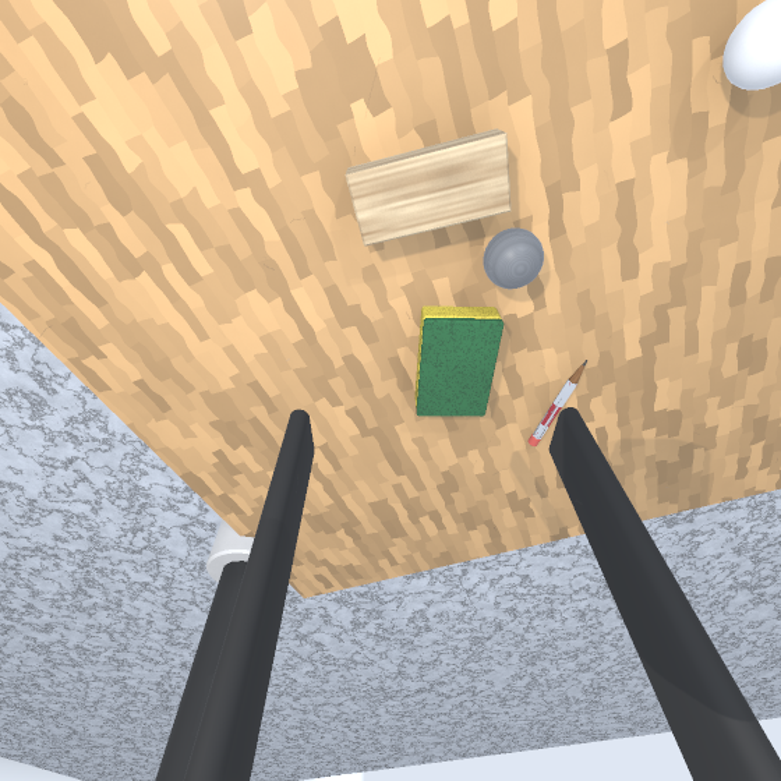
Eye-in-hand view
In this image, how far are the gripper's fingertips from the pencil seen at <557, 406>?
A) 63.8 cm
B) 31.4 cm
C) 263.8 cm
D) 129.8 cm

B) 31.4 cm

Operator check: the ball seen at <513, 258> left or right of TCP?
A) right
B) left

A) right

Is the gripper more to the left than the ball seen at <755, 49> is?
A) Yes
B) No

A) Yes

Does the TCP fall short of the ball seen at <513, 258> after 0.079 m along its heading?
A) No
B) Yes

B) Yes

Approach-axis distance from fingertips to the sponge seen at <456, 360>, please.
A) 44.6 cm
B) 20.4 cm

B) 20.4 cm

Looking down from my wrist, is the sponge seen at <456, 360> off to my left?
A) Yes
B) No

B) No

